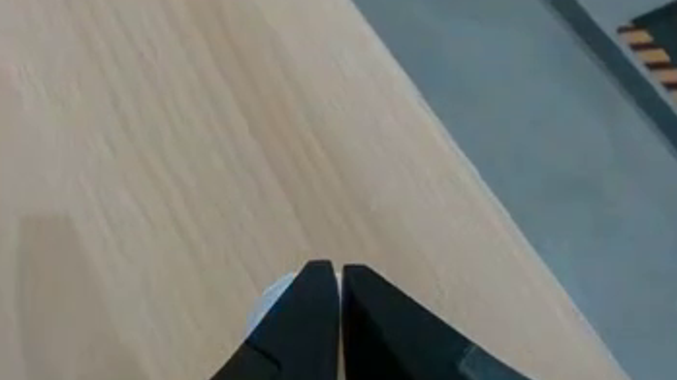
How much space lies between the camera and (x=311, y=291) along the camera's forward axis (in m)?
0.09

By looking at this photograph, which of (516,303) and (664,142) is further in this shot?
(664,142)

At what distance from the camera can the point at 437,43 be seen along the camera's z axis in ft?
4.82

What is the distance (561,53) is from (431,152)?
144.7 centimetres

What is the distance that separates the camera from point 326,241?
17.8 centimetres

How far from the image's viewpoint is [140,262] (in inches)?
6.58

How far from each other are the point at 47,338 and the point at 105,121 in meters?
0.07

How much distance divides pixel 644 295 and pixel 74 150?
4.298ft

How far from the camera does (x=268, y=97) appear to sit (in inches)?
7.73

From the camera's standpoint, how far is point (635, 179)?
1.40 metres

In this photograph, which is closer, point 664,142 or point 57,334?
point 57,334

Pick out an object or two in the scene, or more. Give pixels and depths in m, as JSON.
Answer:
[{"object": "shelf", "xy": [119, 216], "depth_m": 0.172}]

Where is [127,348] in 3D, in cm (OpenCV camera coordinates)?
(-5.4, 4.0, 15.7)

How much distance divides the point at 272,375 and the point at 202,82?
0.14 metres

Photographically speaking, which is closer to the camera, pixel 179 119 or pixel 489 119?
pixel 179 119

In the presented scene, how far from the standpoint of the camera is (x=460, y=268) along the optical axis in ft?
0.59

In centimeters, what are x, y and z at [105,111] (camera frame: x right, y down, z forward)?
(-7.0, -2.4, 18.5)

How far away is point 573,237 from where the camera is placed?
4.300 ft
